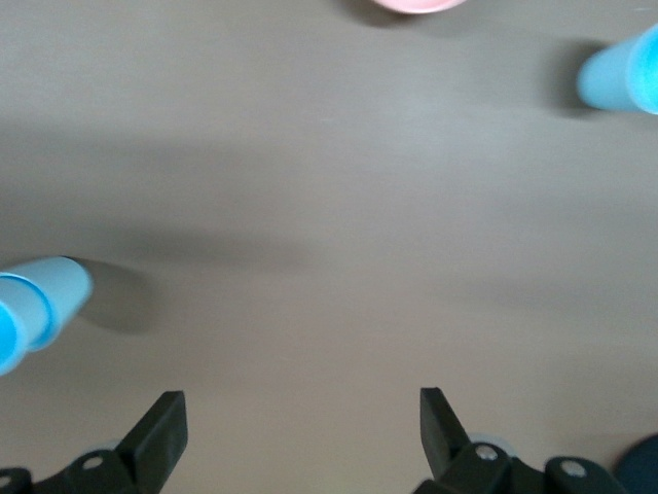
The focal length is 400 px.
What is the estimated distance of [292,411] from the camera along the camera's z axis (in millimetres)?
501

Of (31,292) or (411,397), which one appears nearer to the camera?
(31,292)

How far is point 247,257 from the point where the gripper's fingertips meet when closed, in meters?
0.295

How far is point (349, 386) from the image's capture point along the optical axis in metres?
0.495

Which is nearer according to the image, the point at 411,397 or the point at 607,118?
the point at 607,118

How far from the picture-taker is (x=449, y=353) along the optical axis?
0.490 metres

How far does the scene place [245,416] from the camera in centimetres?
49.9

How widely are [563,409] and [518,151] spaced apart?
1.137 ft

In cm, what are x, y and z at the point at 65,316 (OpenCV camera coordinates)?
(-25.2, 6.4, 37.2)

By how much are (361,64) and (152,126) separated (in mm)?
219

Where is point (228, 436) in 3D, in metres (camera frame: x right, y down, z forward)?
(-0.132, 0.241, 0.506)

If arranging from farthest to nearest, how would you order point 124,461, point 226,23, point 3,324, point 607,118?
point 607,118, point 226,23, point 3,324, point 124,461

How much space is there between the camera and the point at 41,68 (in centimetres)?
38.0

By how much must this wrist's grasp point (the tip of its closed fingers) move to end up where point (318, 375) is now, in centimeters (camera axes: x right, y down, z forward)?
(-0.6, 9.5, 32.4)

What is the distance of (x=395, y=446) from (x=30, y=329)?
43.3cm

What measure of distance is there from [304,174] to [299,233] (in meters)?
0.064

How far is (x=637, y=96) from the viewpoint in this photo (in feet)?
1.105

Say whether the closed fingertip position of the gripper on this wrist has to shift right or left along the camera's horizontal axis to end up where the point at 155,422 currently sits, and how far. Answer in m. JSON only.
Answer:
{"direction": "left", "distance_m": 0.044}

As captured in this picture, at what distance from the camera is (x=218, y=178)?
1.370ft

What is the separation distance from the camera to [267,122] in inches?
15.93

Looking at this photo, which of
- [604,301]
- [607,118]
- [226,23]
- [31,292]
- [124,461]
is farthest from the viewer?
[604,301]

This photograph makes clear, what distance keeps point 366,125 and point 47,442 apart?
54.4cm

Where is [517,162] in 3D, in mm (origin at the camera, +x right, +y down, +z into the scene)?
(202, -94, 429)

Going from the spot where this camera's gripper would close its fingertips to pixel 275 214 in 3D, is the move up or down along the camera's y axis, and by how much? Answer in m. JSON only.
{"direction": "up", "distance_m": 0.096}

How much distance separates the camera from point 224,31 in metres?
0.379

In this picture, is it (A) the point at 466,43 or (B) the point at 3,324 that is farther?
(A) the point at 466,43

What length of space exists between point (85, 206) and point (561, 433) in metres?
0.653
